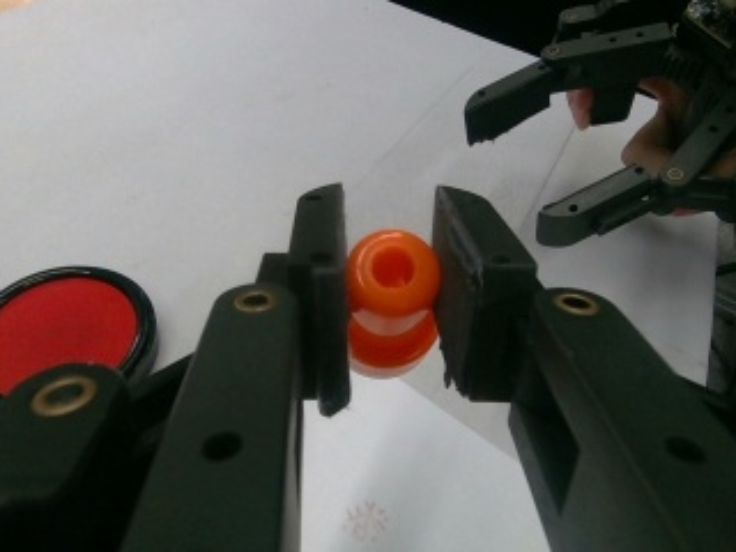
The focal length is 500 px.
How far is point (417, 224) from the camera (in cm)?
27.4
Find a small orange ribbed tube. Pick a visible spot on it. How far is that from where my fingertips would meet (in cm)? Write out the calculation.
Where the fingertips would meet: pixel (376, 254), depth ≈ 10.8 cm
Small orange ribbed tube: pixel (392, 261), depth ≈ 10.4 cm
Forward = object depth - fingertip depth = 10.4 - 10.8 = -0.4 cm
Right of the fingertips ≈ 0.3 cm
Down from the fingertips ≈ 0.1 cm
Total distance = √(forward² + right² + down²) = √((-0.4)² + 0.3² + 0.1²) = 0.5 cm
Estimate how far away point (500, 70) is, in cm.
39.9
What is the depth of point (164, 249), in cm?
23.9
